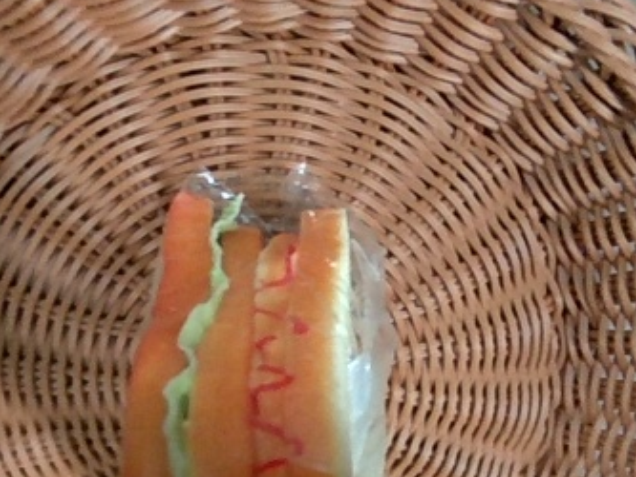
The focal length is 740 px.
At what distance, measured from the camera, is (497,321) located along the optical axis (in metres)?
0.25

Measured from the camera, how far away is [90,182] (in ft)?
0.74

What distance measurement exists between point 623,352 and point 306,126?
0.13 meters

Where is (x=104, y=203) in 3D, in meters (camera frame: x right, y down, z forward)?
(-0.066, -0.011, 0.224)

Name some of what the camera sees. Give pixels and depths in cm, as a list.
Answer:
- sandwich (249, 420): 14.4 cm

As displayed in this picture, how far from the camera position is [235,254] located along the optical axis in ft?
0.64

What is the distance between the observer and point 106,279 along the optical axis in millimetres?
226

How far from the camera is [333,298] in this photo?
0.586 ft

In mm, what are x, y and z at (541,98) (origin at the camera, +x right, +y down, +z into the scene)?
(65, -41, 227)

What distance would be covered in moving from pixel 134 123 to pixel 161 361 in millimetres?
92

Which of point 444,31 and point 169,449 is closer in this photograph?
point 169,449

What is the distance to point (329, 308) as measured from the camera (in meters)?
0.17

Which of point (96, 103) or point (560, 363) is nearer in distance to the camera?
point (96, 103)

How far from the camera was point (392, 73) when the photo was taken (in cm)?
24.1

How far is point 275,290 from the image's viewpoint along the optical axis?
0.590 ft

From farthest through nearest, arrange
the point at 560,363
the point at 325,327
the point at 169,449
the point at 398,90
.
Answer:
the point at 560,363 > the point at 398,90 > the point at 325,327 > the point at 169,449

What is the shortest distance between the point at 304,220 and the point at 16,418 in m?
0.11

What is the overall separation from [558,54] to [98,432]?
17.9 centimetres
